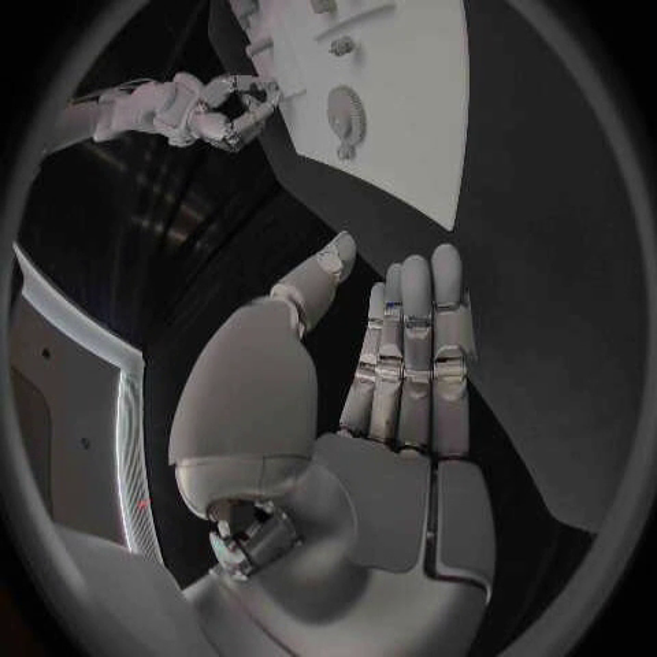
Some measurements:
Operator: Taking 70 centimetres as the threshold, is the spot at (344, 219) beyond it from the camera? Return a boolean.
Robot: False
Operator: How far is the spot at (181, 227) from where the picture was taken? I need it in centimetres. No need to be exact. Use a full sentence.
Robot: The camera is separated from the spot at (181, 227) by 120 centimetres.
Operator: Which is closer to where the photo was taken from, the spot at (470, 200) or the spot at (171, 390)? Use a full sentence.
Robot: Out of the spot at (470, 200) and the spot at (171, 390), closest to the camera is the spot at (470, 200).
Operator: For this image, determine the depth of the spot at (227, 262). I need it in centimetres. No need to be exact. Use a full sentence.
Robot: From the viewpoint of this photo, the spot at (227, 262) is 143 centimetres away.
